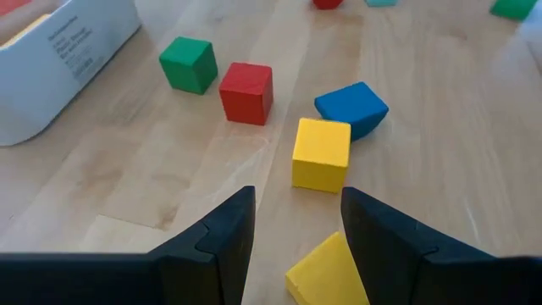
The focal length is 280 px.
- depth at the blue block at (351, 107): 0.176 meters
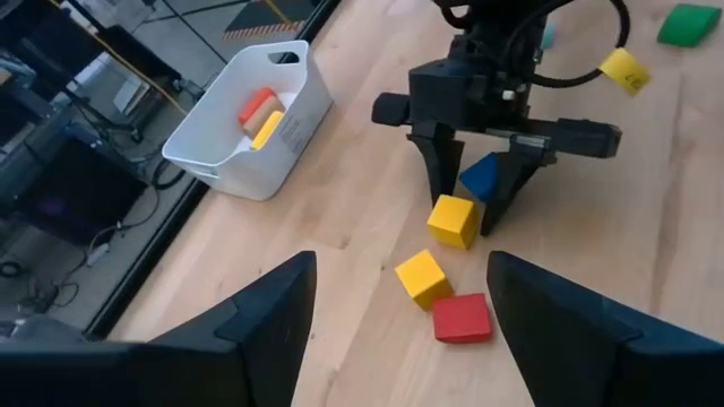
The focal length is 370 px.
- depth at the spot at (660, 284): 0.237 meters
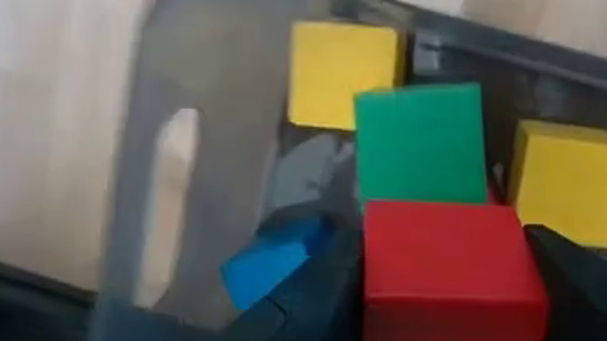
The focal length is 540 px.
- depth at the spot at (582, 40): 0.165 meters
